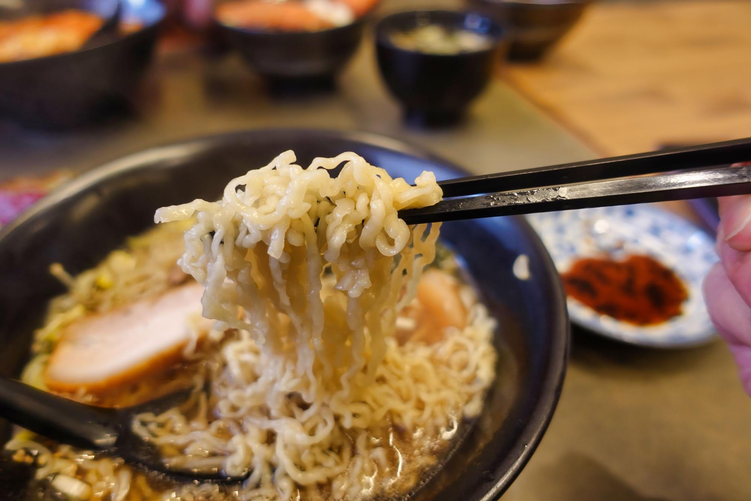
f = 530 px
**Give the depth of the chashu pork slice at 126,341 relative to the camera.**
It's 18.6 cm away.

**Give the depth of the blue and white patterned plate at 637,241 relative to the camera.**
It's 23.1 cm away.

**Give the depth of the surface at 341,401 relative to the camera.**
It's 16.4 cm away.

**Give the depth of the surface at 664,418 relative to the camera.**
It's 18.2 cm away.

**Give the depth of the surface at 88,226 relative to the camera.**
It's 19.4 cm away.

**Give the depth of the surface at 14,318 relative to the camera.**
It's 17.4 cm away.

